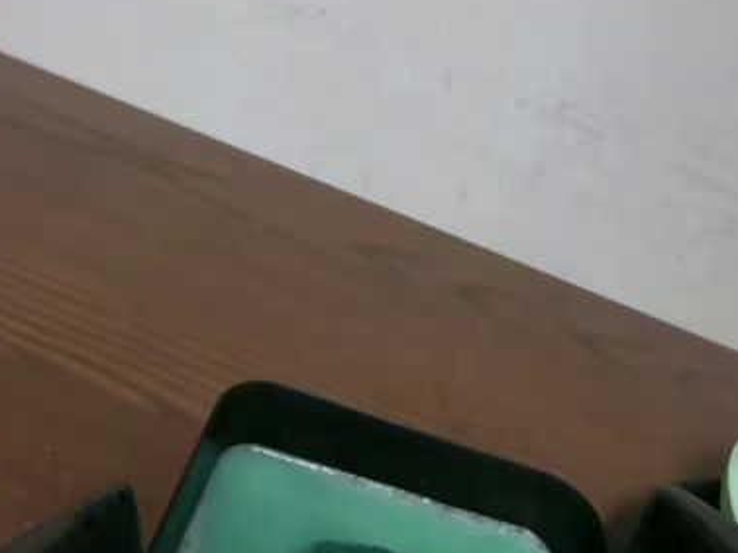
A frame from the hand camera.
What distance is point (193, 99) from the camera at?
Approximately 598 millimeters.
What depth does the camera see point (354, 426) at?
Approximately 294 millimeters.
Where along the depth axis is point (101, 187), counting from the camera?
Approximately 467 millimeters.
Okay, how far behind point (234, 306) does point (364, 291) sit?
Approximately 69 millimeters.
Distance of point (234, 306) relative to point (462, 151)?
Approximately 277 millimeters.
